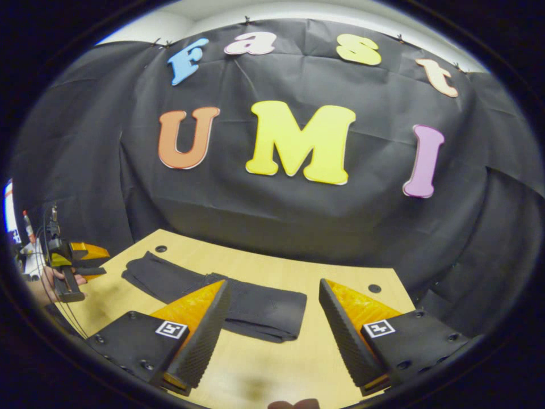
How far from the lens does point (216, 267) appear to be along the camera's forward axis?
0.643 metres

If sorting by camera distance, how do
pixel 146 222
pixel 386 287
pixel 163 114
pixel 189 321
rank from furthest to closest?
pixel 146 222, pixel 163 114, pixel 386 287, pixel 189 321

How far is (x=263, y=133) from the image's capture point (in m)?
0.621

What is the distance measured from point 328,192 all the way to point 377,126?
1.169 feet

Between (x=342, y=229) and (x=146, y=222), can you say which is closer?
(x=342, y=229)

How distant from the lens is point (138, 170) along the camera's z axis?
76.3 cm

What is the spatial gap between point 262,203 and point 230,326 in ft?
1.650

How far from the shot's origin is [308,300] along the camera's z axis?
50.6 cm

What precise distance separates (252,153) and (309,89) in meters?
0.365

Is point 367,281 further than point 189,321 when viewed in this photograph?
Yes

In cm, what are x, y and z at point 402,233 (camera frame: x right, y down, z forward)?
(57.0, 13.7, 63.8)

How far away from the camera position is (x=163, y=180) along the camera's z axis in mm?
766

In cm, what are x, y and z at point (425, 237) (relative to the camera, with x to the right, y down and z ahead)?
(72.0, 16.6, 61.2)

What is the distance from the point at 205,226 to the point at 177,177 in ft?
0.958

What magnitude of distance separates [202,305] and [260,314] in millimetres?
389

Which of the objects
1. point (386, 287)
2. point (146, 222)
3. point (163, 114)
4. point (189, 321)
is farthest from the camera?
point (146, 222)

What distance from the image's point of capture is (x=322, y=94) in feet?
1.785

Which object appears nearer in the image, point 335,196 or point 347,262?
point 335,196

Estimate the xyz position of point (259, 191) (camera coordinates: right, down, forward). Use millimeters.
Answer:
(-51, -55, 685)

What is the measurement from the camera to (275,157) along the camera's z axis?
64.2 centimetres

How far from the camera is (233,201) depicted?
2.363 feet

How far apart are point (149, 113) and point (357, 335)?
110.9 centimetres

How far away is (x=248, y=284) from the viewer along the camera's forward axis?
1.710 feet
